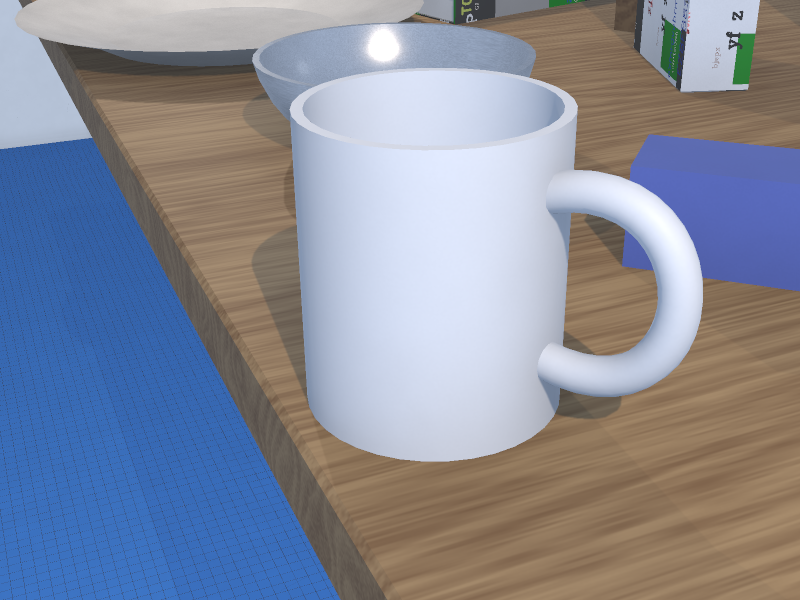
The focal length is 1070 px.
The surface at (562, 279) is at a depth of 26.2 cm.
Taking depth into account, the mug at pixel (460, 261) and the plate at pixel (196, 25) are 50.4 cm apart.
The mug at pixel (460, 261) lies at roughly 23.8 cm from the camera.
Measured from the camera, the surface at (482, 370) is 25.2 cm away.
